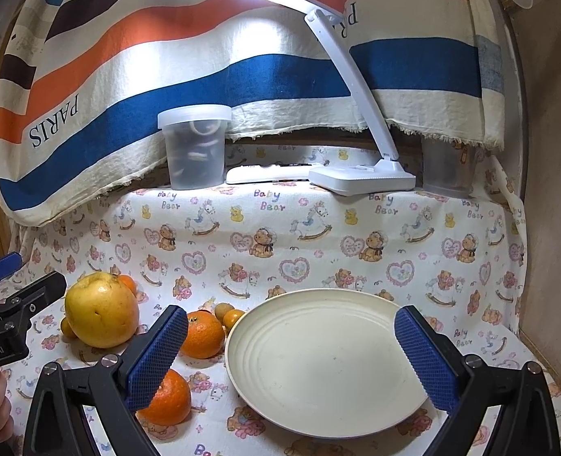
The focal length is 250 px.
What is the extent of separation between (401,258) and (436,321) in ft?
0.303

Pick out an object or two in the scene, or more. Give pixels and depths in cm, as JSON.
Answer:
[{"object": "white desk lamp", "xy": [361, 174], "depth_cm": 27.2}, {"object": "striped cloth", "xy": [129, 82], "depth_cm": 24.9}, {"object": "cream plate", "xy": [329, 363], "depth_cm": 20.3}, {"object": "lidded translucent tub", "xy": [194, 147], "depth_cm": 29.0}]

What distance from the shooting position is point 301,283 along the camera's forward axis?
11.81 inches

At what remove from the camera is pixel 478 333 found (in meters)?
0.233

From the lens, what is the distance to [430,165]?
286 mm

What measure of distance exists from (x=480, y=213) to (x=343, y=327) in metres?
0.233

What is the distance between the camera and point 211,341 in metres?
0.210

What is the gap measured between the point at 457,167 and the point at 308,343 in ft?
0.910

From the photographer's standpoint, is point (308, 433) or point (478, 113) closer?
point (308, 433)

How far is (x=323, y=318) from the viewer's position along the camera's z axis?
10.42 inches

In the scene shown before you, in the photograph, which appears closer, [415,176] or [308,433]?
[308,433]

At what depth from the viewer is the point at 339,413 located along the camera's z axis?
0.494ft

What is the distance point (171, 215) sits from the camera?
299mm

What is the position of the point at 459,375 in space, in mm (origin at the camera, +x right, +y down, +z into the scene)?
(55, 45, 53)

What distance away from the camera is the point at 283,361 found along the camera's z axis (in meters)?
0.209

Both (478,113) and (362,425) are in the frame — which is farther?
(478,113)

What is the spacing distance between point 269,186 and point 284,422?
0.241 m

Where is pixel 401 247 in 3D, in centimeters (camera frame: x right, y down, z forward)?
(14.5, 2.3, 27.5)
